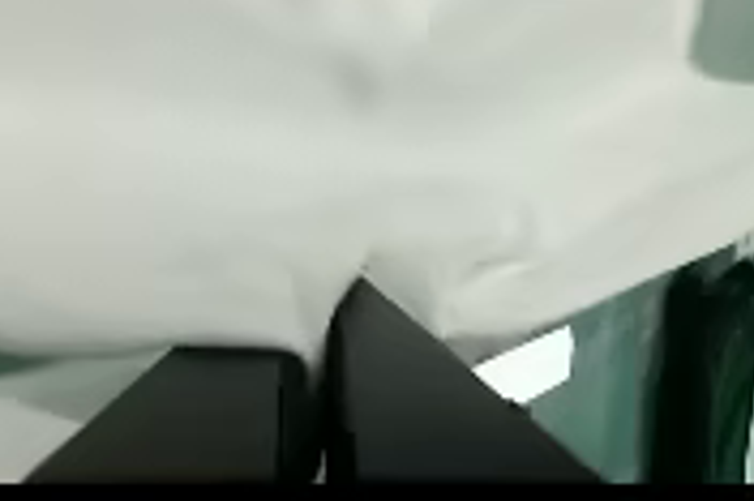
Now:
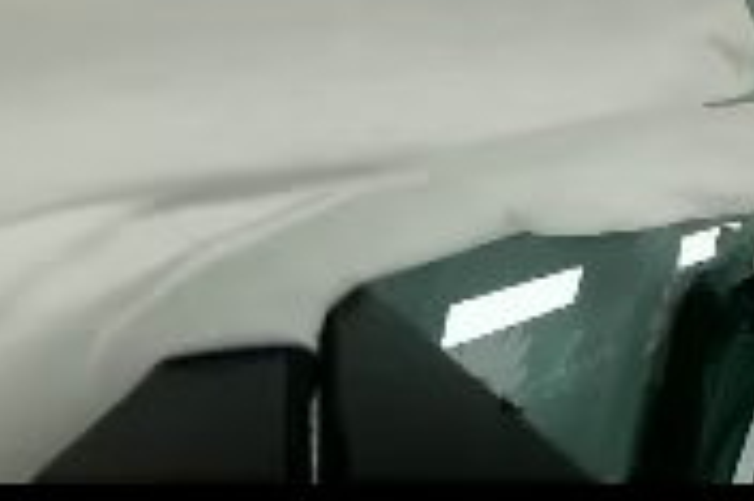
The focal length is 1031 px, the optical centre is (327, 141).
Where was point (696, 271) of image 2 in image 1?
[687, 269]
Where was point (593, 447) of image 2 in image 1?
[613, 442]
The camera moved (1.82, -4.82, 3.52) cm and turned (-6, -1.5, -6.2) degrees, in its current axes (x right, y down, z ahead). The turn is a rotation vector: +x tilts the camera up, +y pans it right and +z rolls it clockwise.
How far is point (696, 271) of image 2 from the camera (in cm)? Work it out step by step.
In image 1: (687, 269)
Lens distortion: small
Corrected for the turn = (687, 269) rotated by (6, 1.5, 6.2) degrees = (704, 201)
Disparity in y = 201 − 271 = -70 px
Pixels from centre = 201 − 141 = 60 px
Depth = (focal length × move down − pixels from centre × move ahead) ÷ disparity = (1031 × (-4.82) − 60 × 3.52) ÷ (-70) = (-4969.42 − 211.2) ÷ (-70) = -5180.62 ÷ (-70) = 74.0 cm
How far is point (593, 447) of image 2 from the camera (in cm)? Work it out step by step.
In image 1: (613, 442)
Lens distortion: small
Corrected for the turn = (613, 442) rotated by (6, 1.5, 6.2) degrees = (606, 359)
Disparity in y = 359 − 447 = -88 px
Pixels from centre = 359 − 141 = 218 px
Depth = (focal length × move down − pixels from centre × move ahead) ÷ disparity = (1031 × (-4.82) − 218 × 3.52) ÷ (-88) = (-4969.42 − 767.36) ÷ (-88) = -5736.78 ÷ (-88) = 65.2 cm
